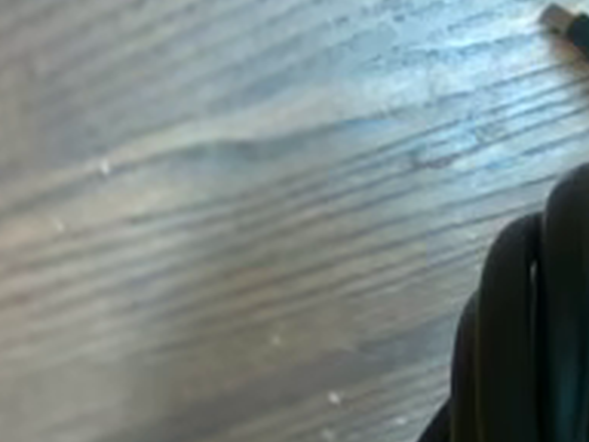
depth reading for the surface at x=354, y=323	28 centimetres
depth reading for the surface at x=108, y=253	29 centimetres
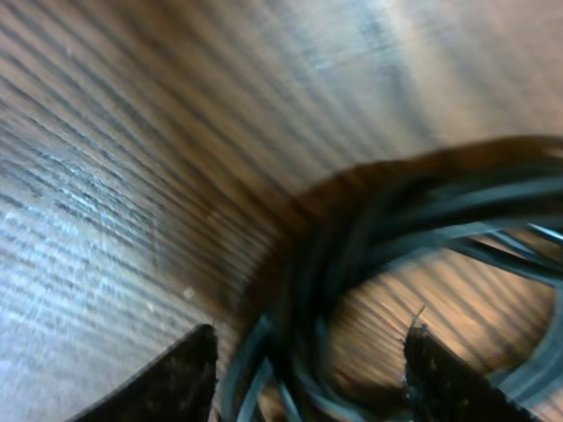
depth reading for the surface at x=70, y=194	8 centimetres
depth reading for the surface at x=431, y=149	9 centimetres
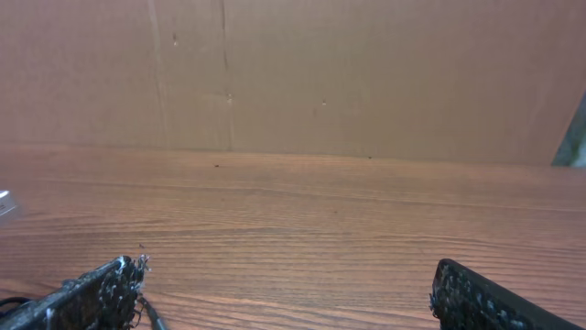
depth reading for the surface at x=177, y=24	56 centimetres
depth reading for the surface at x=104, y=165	58 centimetres
